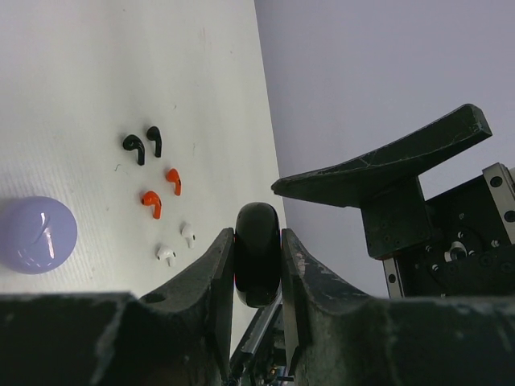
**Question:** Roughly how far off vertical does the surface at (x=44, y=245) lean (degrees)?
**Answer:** 88 deg

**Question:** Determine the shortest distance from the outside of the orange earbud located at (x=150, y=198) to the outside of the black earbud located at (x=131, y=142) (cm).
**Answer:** 2.6 centimeters

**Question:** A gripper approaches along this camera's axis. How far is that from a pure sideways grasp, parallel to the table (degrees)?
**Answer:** 20 deg

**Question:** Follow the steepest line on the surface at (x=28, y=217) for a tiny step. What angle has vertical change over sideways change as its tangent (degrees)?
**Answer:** 21 deg

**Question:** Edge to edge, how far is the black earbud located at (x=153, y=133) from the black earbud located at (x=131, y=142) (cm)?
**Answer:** 2.2 centimeters

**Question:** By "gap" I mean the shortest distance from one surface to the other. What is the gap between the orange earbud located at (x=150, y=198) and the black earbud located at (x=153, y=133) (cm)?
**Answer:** 4.2 centimeters

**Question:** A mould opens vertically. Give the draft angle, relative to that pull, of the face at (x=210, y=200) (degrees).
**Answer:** 90 deg

